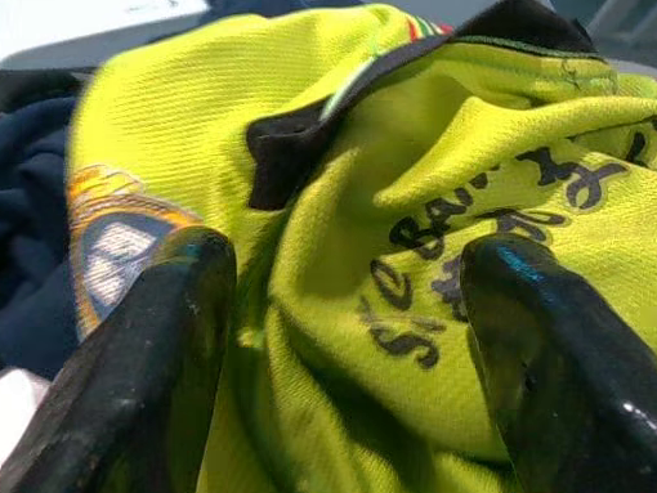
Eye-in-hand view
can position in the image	Not in view
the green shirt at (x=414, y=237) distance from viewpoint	13.1cm
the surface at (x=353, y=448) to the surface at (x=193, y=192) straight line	6.4cm
